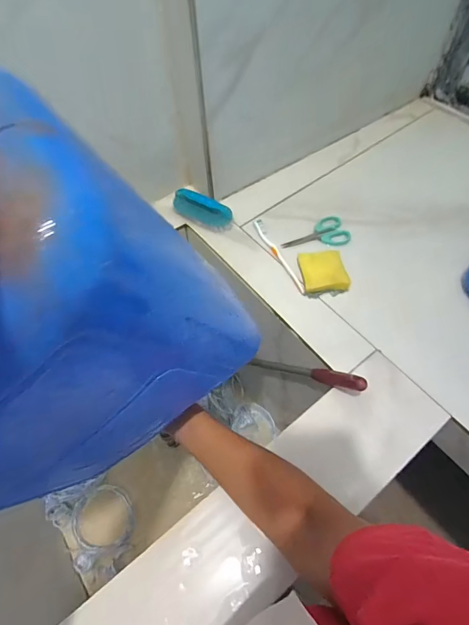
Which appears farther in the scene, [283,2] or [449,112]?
[449,112]

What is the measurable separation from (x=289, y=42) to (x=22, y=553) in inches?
37.89

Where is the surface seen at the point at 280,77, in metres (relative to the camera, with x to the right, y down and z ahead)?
(0.075, -0.384, 0.592)

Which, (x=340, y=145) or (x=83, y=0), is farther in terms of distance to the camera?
(x=340, y=145)

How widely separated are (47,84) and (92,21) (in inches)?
3.95

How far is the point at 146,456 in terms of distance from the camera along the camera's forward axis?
83.8cm

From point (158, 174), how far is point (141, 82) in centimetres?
14.9

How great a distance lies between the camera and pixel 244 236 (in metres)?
0.659

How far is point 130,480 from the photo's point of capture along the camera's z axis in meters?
0.813

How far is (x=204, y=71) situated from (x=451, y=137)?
0.585m

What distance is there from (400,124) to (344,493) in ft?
2.660

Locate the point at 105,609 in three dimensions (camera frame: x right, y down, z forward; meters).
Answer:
(-0.142, 0.329, 0.400)

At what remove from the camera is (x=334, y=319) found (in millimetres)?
580

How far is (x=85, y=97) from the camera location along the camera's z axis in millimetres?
525

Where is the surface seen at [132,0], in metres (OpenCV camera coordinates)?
(-0.135, -0.412, 0.478)

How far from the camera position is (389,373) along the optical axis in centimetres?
51.5

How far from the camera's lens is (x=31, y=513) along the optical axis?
73.7 centimetres

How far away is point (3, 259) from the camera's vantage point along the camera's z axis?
15.0 centimetres

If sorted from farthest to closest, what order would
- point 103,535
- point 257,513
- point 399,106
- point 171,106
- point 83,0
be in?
point 399,106 → point 103,535 → point 171,106 → point 83,0 → point 257,513

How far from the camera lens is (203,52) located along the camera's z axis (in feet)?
1.719

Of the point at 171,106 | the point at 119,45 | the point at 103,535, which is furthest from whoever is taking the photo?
the point at 103,535

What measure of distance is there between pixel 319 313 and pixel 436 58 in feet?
2.215
